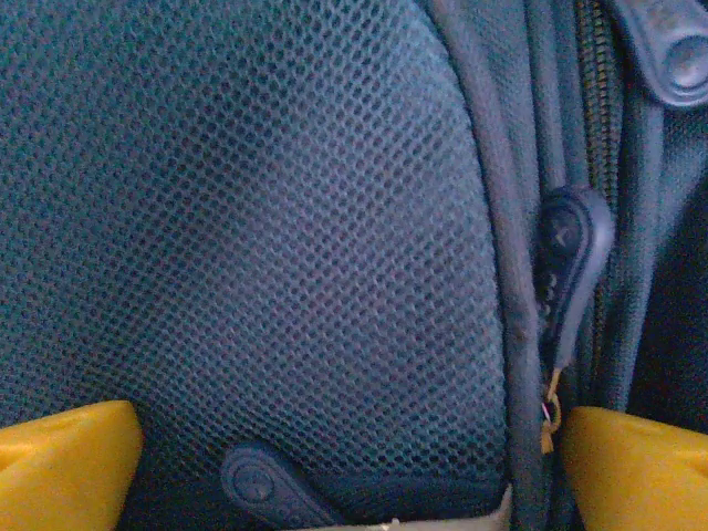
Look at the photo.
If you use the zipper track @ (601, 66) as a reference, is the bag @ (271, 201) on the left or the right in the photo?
Left.
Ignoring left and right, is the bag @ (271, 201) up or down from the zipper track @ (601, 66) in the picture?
Down.
